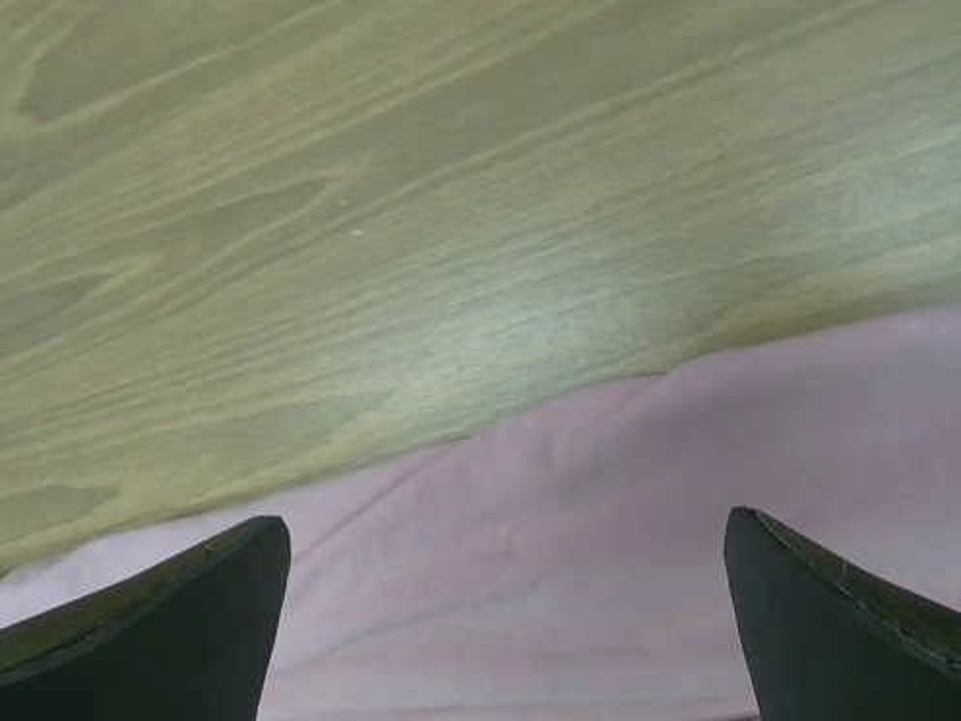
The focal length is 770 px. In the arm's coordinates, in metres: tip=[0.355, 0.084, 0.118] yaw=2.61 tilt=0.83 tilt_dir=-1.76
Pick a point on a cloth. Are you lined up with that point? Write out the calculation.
Cloth: pixel (508, 706)
Going straight down, the gripper lands at: (618, 464)
Offset right in the picture: about -0.040 m
Offset up in the picture: about -0.085 m
Picture right, in the arm's axes = (cos(yaw), sin(yaw)) = (cos(2.61), sin(2.61)) = (-0.862, 0.507)
Picture up, in the arm's axes = (-sin(yaw), cos(yaw)) = (-0.507, -0.862)
Move = offset right * picture right + offset up * picture up = -0.040 * (-0.862, 0.507) + (-0.085) * (-0.507, -0.862) = (0.078, 0.053) m
Target = tip + move = (0.355, 0.084) + (0.078, 0.053) = (0.433, 0.137) m
Distance to move = sqrt(0.078^2 + 0.053^2) = 0.094 m
Lined up (within 0.02 m)? 0.094 >= 0.02, so no
